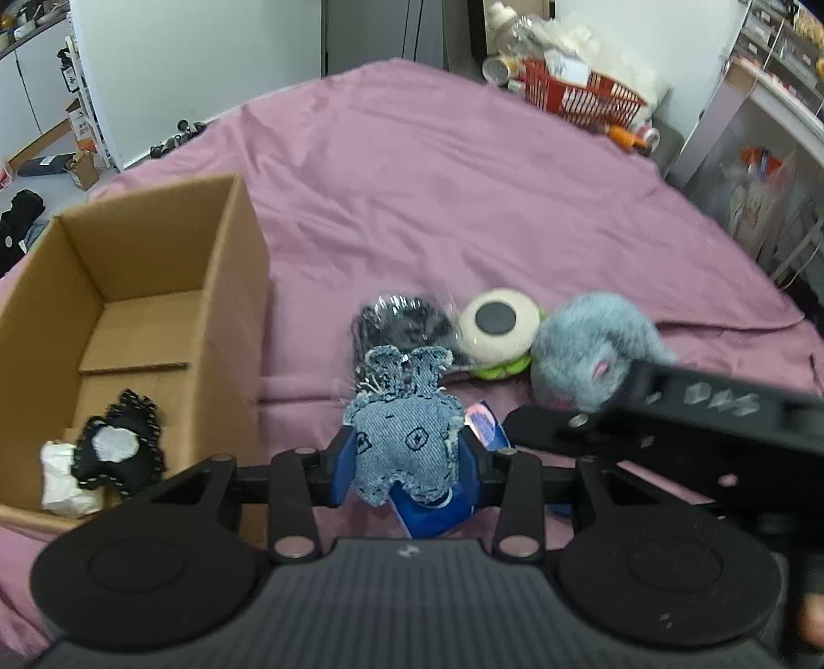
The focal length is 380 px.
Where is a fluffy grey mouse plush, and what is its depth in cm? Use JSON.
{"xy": [585, 347], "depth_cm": 16.6}
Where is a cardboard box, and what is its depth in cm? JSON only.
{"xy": [144, 291], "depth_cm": 23.6}
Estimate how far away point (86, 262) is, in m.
0.199
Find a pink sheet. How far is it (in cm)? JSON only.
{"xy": [396, 175], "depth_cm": 33.0}
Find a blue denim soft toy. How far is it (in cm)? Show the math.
Position in the image: (407, 423)
Edges: (353, 427), (463, 421)
Apparent size = sqrt((463 - 353)**2 + (427 - 421)**2) = 110 px
True size ~ 4.1 cm
Depth = focal length * true size / apparent size = 380 * 4.1 / 110 = 14.2 cm
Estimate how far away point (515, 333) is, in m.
0.204
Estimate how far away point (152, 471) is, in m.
0.161
